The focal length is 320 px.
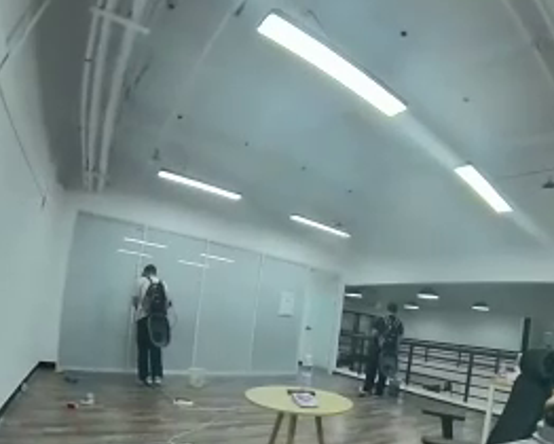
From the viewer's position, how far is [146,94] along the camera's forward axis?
402.2cm

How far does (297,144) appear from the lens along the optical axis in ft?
15.215

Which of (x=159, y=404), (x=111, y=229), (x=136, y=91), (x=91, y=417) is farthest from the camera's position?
(x=111, y=229)

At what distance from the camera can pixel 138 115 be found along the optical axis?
14.563ft

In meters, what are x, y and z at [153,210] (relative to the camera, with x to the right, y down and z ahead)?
(-1.897, -0.226, 5.149)

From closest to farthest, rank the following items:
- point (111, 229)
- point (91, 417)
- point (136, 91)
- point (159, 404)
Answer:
point (91, 417) < point (159, 404) < point (136, 91) < point (111, 229)

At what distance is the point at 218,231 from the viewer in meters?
5.520

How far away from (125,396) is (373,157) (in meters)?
4.334

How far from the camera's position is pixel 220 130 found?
4.649 meters

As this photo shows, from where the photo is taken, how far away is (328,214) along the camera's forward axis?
6202 millimetres

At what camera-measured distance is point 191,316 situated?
496.6cm

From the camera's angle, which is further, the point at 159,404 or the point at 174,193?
the point at 174,193

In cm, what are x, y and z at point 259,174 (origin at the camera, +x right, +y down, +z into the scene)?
(-29.9, -78.4, 558.8)

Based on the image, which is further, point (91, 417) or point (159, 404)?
point (159, 404)

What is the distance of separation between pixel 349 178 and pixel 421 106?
2034mm

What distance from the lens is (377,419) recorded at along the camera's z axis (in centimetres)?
309.0

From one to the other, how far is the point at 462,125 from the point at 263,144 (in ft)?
8.724

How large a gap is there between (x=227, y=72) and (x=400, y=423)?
4373mm

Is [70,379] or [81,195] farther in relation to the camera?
[81,195]

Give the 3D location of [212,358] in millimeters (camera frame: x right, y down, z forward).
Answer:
(-1114, 2116, 4922)

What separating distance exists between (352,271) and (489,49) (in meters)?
4.322

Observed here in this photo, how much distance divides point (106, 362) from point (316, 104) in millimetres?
4404

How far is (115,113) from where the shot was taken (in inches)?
113.13
